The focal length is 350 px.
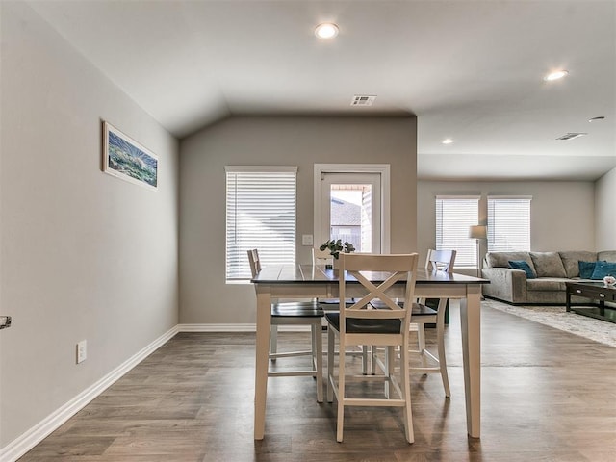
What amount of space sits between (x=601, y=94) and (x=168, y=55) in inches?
165

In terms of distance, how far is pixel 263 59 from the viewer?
9.32ft

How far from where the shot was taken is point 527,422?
2107 mm

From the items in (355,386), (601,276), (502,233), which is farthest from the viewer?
(502,233)

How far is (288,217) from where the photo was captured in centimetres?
427

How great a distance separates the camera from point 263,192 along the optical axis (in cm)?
426

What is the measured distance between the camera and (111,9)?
2.05 m

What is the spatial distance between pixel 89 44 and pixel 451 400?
11.0 ft

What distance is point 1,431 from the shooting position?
1.65 meters

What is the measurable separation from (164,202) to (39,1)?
2109 mm

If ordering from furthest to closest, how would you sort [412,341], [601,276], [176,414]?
[601,276] > [412,341] > [176,414]

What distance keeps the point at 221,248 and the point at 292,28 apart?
2578mm

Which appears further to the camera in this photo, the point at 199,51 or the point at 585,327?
the point at 585,327

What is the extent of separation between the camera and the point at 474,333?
78.5 inches

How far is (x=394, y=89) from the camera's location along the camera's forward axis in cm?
339

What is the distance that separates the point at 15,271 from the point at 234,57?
6.93 feet

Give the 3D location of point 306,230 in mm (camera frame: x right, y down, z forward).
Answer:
(-18, -6, 4242)

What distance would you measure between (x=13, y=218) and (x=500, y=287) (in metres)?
6.86

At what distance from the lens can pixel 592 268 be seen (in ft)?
21.1

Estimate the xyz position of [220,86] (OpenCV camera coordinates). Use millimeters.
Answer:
(-833, -1386, 3336)

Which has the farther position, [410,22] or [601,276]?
[601,276]

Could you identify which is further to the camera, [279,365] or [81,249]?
[279,365]

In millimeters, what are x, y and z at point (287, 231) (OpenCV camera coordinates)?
(-253, 6, 4270)
